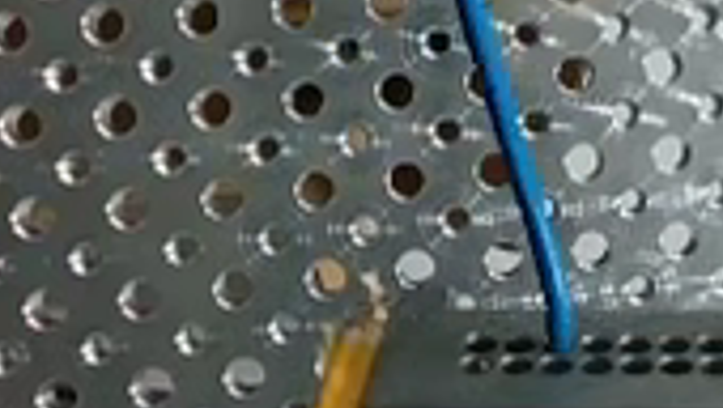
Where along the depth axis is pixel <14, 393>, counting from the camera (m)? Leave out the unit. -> 0.296
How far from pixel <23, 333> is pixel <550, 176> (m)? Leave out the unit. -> 0.120
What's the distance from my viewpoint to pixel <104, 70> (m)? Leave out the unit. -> 0.289
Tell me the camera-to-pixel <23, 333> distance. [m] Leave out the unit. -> 0.295
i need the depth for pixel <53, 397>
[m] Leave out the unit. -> 0.298
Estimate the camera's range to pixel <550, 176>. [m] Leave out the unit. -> 0.284
